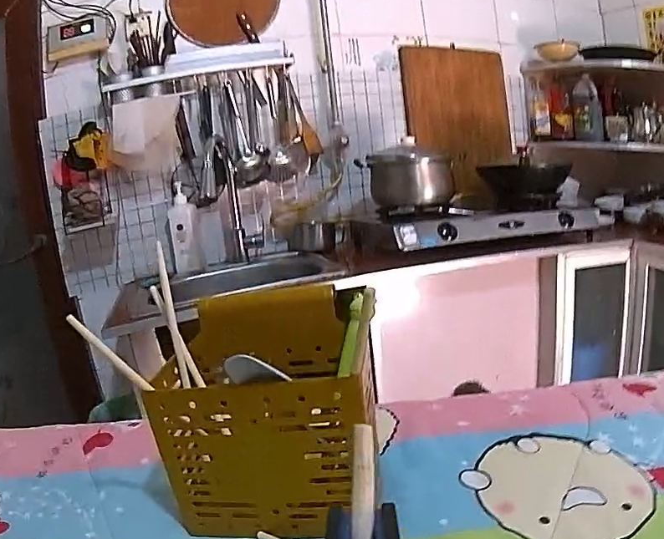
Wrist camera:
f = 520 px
Along the camera's viewing axis, the surface at (295, 212) is 1.7 m out.
The estimated depth of the surface at (166, 32) from the camera is 1.5 m.
Seen from the camera, the surface at (288, 164) lies at a depth of 1.6 m.
Ranking the surface at (151, 361) and the surface at (355, 232) by depth, the farther comes out as the surface at (355, 232).
